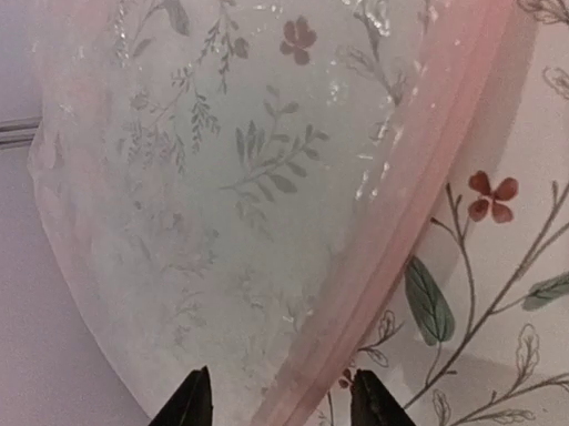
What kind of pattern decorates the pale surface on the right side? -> It has a botanical pattern of thin stems, green leaves and small reddish flowers.
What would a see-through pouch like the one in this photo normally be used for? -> It would normally be used to hold and protect small items while keeping them visible.
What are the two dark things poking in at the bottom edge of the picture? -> They look like the tips of the gripper's fingers.
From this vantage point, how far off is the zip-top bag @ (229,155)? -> Approx. 0.160 meters.
